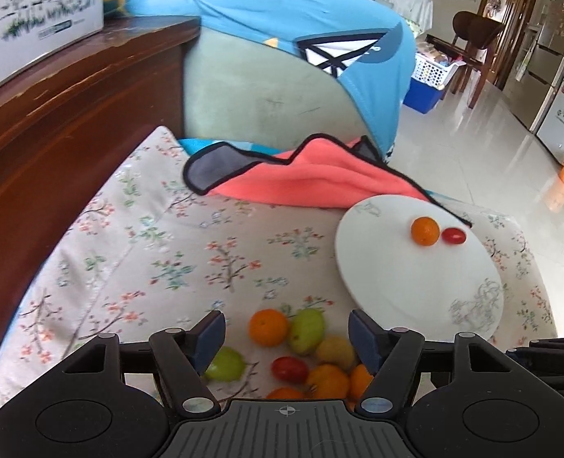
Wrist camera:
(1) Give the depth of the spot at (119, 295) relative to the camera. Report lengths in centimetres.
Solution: 23.5 centimetres
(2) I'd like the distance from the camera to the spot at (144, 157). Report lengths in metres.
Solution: 0.317 metres
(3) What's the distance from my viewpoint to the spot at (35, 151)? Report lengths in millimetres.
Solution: 177 millimetres
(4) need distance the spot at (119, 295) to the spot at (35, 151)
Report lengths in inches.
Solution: 5.6 inches
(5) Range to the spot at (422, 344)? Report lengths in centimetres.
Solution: 8.9 centimetres
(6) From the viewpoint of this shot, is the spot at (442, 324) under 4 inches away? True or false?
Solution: false
